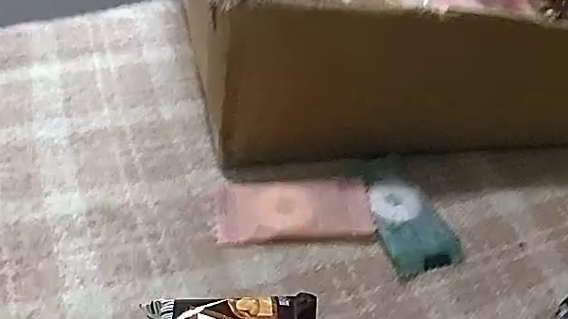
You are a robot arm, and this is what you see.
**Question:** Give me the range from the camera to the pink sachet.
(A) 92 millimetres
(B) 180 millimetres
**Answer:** B

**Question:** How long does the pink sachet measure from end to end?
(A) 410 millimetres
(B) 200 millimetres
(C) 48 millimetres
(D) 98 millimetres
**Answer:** C

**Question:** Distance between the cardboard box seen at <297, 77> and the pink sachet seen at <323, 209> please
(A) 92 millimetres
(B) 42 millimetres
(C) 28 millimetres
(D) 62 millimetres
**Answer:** B

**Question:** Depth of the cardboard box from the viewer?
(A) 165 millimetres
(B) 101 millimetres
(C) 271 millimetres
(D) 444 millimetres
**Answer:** A

